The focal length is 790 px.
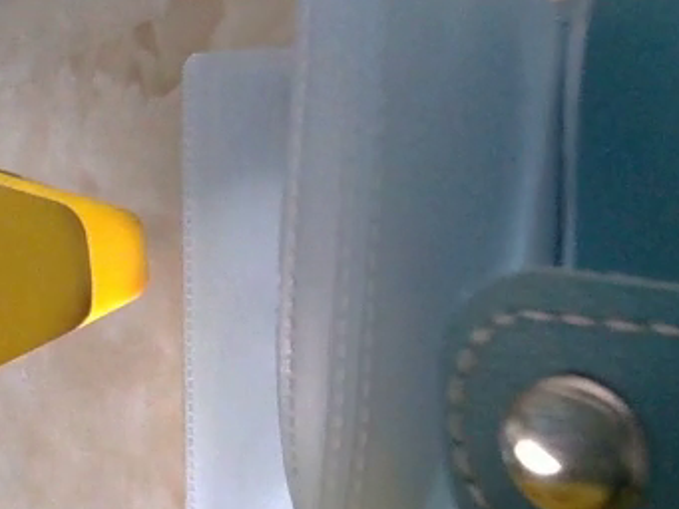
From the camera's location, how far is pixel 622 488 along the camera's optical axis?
69 mm

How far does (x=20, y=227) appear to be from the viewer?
0.094m

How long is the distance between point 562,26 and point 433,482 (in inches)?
2.73

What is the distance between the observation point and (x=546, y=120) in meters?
0.115

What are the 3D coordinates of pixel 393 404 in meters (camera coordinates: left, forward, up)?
(-0.006, 0.088, -0.017)

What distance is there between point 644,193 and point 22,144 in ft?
0.707

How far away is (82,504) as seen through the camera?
0.232 meters

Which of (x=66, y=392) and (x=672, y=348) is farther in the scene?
(x=66, y=392)

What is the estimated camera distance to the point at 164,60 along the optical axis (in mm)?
205

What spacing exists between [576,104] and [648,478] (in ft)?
0.205

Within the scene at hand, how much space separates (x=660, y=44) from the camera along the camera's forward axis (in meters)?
0.104

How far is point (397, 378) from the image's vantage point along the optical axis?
0.289ft

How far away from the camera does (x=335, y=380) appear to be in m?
0.086

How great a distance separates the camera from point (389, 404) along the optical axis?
0.087 m

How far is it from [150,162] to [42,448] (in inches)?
4.18

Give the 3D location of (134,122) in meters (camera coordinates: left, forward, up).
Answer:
(0.054, 0.214, 0.035)

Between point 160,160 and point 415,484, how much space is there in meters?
0.137

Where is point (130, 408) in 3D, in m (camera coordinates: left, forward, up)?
(0.057, 0.213, -0.042)

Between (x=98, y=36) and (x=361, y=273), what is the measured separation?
0.171 m
